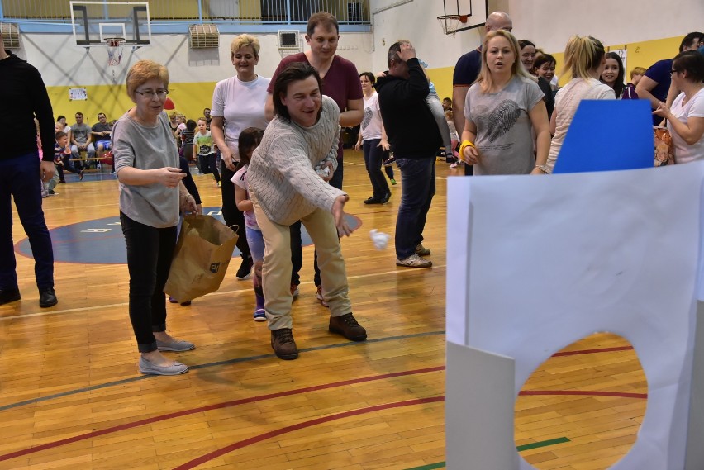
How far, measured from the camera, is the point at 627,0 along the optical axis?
36.3 ft

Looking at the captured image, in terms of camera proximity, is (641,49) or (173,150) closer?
(173,150)

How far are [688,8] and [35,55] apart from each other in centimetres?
1470

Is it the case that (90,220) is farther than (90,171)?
No

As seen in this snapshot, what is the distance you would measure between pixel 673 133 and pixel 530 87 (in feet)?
3.86

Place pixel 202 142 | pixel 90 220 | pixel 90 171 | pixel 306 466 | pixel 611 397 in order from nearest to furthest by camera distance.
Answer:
1. pixel 306 466
2. pixel 611 397
3. pixel 90 220
4. pixel 202 142
5. pixel 90 171

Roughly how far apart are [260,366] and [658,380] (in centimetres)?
210

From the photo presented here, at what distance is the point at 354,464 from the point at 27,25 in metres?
17.7

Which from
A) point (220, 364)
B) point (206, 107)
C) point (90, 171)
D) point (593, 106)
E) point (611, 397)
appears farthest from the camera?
point (206, 107)

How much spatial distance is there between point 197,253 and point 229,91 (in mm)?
1506

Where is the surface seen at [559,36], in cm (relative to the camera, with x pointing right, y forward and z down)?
(379, 1259, -362)

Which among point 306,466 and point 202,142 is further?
point 202,142

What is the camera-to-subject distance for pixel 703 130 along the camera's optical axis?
3.92 metres

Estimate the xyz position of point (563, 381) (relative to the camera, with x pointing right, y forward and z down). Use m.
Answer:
(0.95, 3.11, 0.66)

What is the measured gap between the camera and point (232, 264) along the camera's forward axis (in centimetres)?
570

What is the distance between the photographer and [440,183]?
35.1 ft

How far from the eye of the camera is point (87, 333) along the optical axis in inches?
161

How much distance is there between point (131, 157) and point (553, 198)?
217 cm

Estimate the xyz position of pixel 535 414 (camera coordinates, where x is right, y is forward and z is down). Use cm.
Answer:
(74, 278, 72)

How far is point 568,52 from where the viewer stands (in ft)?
12.3

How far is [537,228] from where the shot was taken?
5.05ft

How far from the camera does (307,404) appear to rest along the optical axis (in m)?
2.96

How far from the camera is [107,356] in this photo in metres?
3.68
